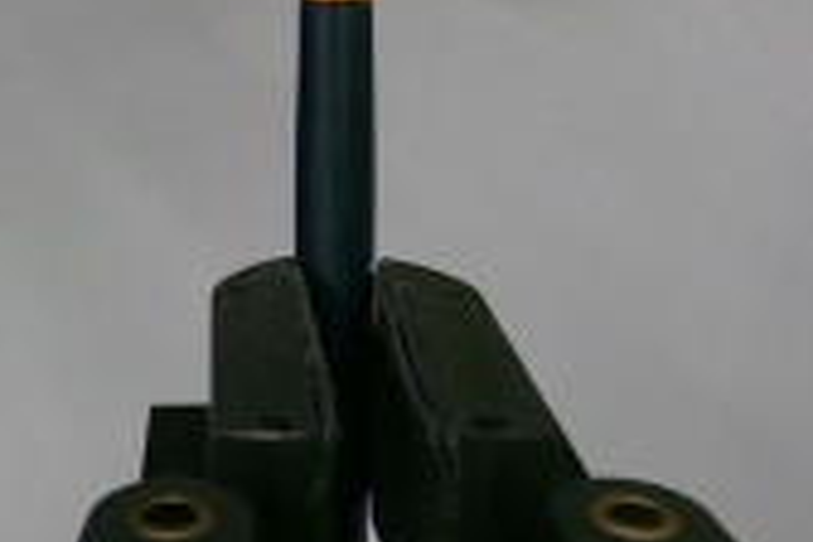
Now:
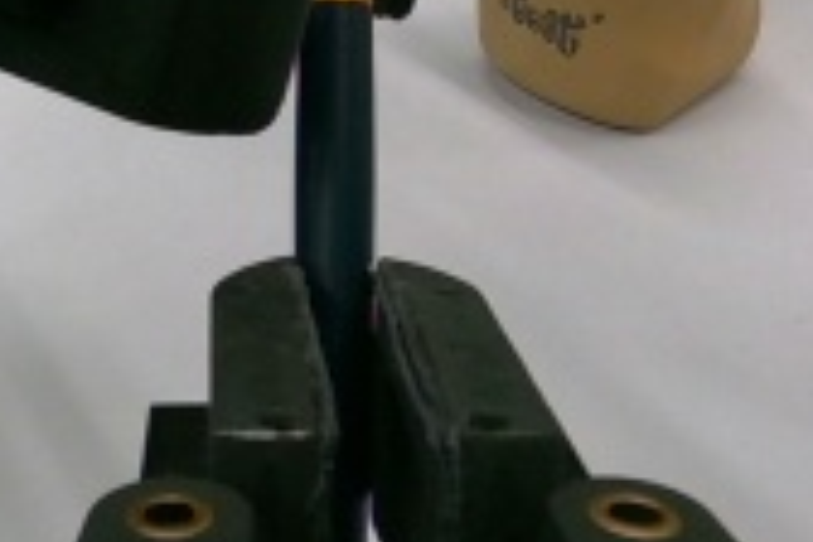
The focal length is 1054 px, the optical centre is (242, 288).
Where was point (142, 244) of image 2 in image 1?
out of view
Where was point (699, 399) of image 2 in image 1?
[539, 199]
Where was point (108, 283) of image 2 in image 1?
out of view
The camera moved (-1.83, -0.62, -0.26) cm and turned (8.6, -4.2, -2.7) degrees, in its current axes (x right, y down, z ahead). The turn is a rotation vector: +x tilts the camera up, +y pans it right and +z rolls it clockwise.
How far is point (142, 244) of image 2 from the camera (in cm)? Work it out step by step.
In image 1: out of view, so can't triangulate
Estimated depth ≈ 31.3 cm
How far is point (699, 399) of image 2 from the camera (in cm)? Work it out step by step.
In image 1: (539, 199)
Lens distortion: small
With the camera's turn undone = (539, 199) rotated by (-8.6, 4.2, 2.7) degrees = (624, 374)
Disparity in x = 624 - 699 = -75 px
Pixels from centre = 624 - 242 = 382 px
Depth = (focal length · move right - pixels from centre · move ahead) / disparity = (1054 · (-1.83) - 382 · (-0.26)) / (-75) = (-1928.82 - (-99.32)) / (-75) = -1829.5 / (-75) = 24.4 cm
